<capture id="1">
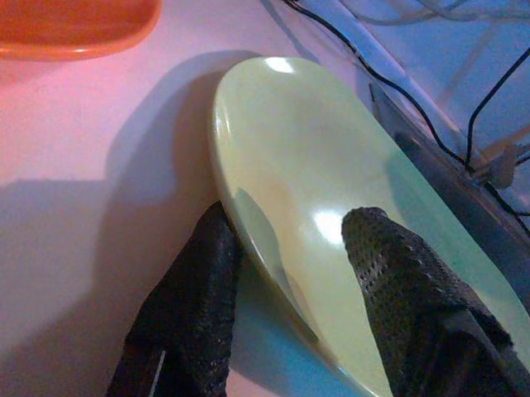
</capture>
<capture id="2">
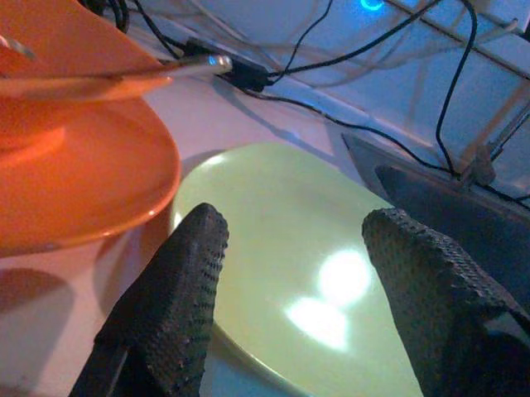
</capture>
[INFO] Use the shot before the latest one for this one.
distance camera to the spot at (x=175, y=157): 126 mm
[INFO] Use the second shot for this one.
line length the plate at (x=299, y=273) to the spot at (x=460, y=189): 509 mm
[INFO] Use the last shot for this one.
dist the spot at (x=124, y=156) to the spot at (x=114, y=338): 169 mm
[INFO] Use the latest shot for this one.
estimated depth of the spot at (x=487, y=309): 59 mm
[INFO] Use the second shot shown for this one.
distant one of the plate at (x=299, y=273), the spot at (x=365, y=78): the spot at (x=365, y=78)
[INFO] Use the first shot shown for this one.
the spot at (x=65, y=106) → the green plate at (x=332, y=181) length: 137 mm
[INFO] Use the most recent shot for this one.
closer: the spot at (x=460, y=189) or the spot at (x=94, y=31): the spot at (x=94, y=31)
